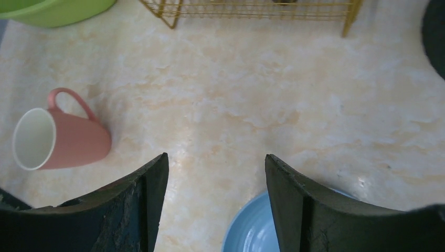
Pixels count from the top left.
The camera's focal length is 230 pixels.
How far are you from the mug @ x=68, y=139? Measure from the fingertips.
24.9 centimetres

